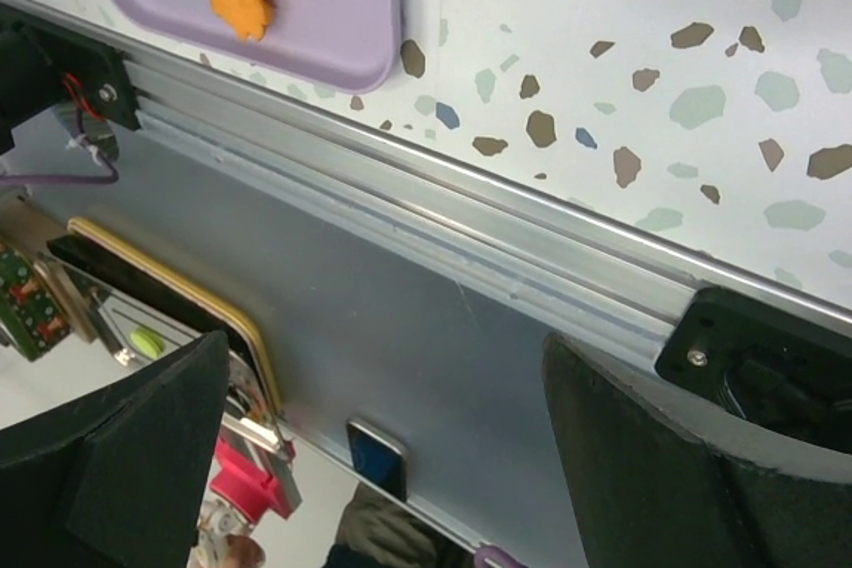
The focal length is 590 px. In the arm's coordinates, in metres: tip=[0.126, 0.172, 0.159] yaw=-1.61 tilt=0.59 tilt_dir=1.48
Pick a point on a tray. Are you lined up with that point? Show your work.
Tray: pixel (334, 34)
Where the gripper would land: (598, 79)
Offset right in the picture ≈ -0.132 m
Offset up in the picture ≈ -0.016 m, ignoring height (the point only appears above the landing spot because of the viewpoint)
Picture right, in the arm's axes = (cos(yaw), sin(yaw)) = (cos(-1.61), sin(-1.61)) = (-0.039, -0.999)
Picture up, in the arm's axes = (-sin(yaw), cos(yaw)) = (0.999, -0.039)
Move = offset right * picture right + offset up * picture up = -0.132 * (-0.039, -0.999) + (-0.016) * (0.999, -0.039) = (-0.011, 0.132) m
New position = tip + move = (0.126, 0.172) + (-0.011, 0.132) = (0.115, 0.304) m
Length of the move = sqrt((-0.011)^2 + 0.132^2) = 0.132 m
Lined up (within 0.02 m)? 0.132 >= 0.02, so no
